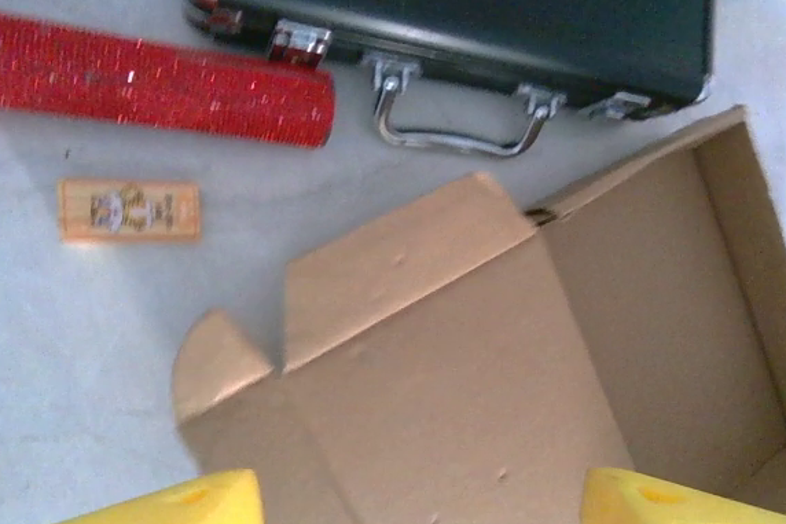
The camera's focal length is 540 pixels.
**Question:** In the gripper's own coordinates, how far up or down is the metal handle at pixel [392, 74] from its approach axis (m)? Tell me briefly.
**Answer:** 0.052 metres up relative to the gripper axis.

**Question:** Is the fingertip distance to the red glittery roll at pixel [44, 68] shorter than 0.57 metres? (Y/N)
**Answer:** Y

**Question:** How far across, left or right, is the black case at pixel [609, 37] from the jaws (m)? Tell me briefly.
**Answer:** I'd say 0.104 metres right.

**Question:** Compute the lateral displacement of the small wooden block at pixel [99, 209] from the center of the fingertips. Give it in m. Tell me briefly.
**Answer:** Roughly 0.147 metres left for the small wooden block at pixel [99, 209].

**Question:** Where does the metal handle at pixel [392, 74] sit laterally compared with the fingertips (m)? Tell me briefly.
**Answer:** 0.013 metres left to line up with the metal handle at pixel [392, 74].

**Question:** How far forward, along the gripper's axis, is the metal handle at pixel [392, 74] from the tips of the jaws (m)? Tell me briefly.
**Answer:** About 0.234 metres.

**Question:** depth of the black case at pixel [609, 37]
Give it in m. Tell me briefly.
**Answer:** Roughly 0.291 metres.

